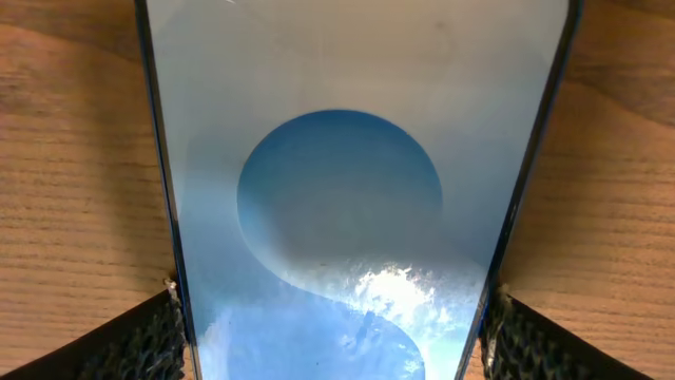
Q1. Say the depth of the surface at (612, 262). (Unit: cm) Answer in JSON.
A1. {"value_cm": 8.7}

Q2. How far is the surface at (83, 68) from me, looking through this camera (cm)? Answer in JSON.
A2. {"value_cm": 7.0}

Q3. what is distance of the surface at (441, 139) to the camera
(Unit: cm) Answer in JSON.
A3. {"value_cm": 6.9}

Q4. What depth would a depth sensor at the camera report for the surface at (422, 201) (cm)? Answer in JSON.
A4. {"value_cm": 7.4}

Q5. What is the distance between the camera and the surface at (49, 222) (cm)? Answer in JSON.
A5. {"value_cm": 8.5}

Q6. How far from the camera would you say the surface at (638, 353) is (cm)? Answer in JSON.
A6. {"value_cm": 10.0}

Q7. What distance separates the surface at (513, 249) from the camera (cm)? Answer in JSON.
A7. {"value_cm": 8.6}

